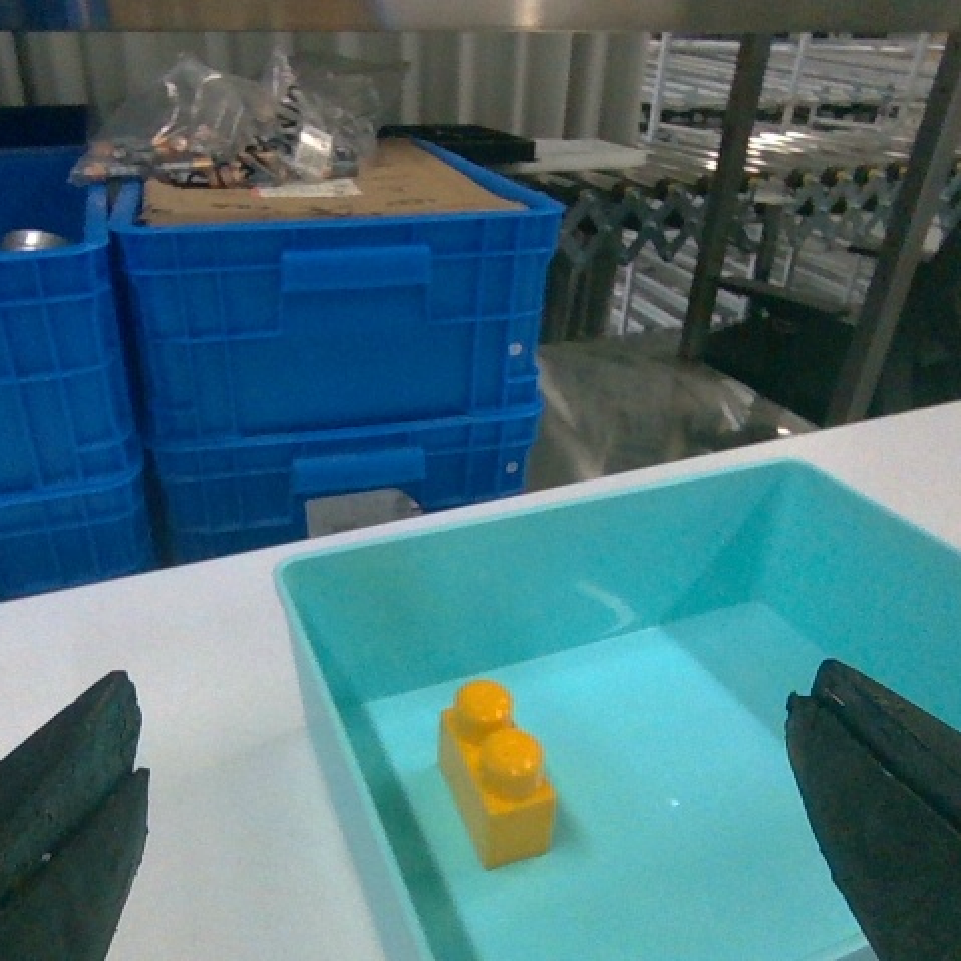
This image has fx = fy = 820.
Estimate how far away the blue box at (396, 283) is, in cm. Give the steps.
Actual span ~ 30.3 cm
Edge pixels: (131, 310), (544, 269)
Span in pixels = sqrt((544 - 131)**2 + (310 - 269)**2) = 415 px
Depth = focal length * actual span / span in pixels = 820 * 30.3 / 415 = 59.9 cm
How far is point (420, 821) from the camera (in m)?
0.372
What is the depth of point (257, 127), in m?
0.722
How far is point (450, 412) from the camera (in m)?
0.653
